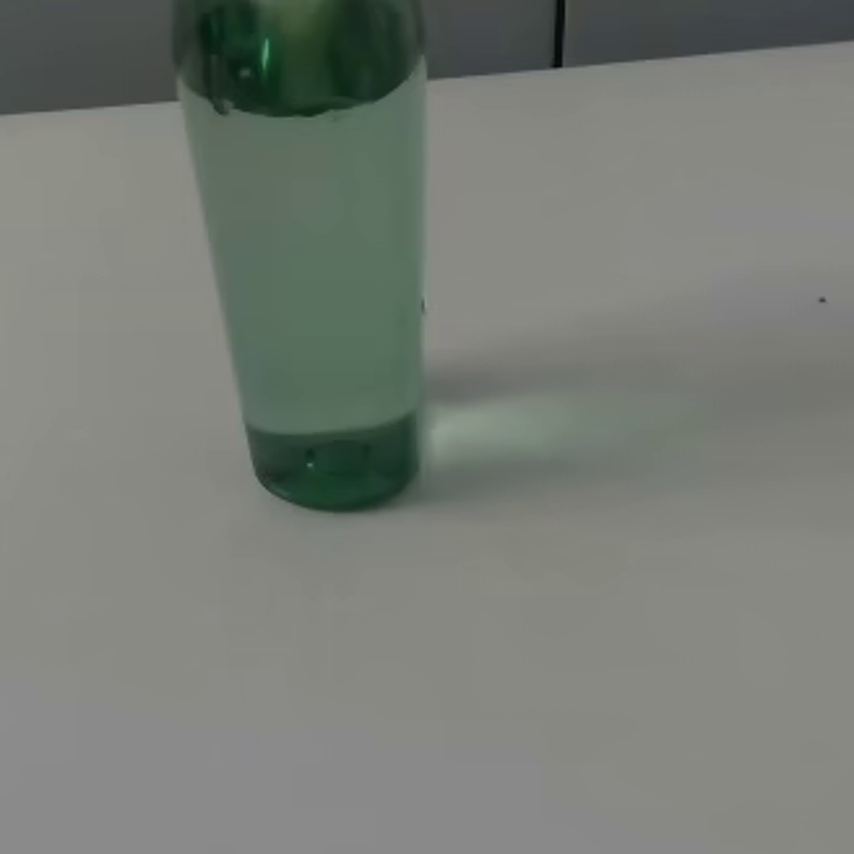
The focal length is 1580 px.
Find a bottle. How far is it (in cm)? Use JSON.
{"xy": [298, 32], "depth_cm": 39.5}
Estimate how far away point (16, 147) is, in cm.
67.9
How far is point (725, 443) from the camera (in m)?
0.540
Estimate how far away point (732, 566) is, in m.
0.501
